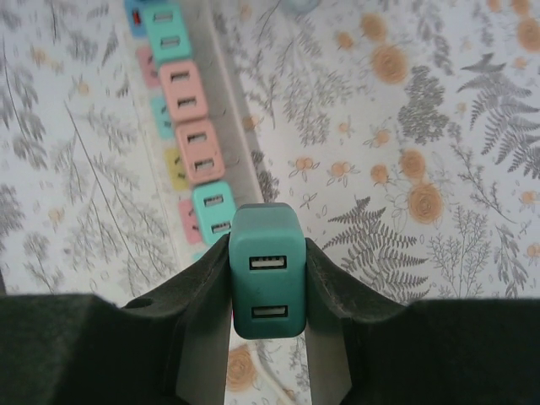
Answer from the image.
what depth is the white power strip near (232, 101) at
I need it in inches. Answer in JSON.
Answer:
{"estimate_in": 10.7}
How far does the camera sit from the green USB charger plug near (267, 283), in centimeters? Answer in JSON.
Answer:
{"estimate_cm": 11.7}
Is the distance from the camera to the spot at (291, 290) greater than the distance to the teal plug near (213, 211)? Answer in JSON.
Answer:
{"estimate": false}
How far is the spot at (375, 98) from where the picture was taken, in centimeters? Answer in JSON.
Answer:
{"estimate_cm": 33.4}
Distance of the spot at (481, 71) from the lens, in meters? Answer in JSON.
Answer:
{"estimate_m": 0.367}
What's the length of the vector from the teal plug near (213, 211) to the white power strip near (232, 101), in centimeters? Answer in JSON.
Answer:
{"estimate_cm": 10.5}
